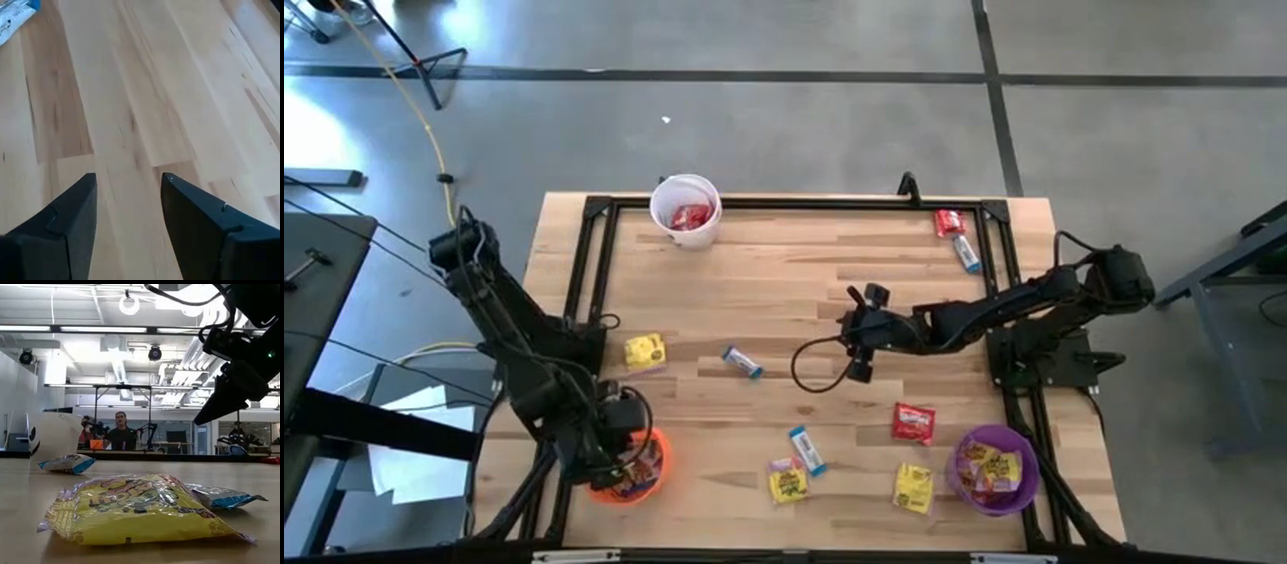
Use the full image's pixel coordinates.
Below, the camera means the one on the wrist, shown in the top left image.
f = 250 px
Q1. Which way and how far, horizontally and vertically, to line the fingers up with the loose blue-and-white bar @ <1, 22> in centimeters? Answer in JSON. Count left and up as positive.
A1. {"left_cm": 10.2, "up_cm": 7.4}

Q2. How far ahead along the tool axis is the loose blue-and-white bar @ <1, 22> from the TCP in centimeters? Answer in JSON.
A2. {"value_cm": 13.9}

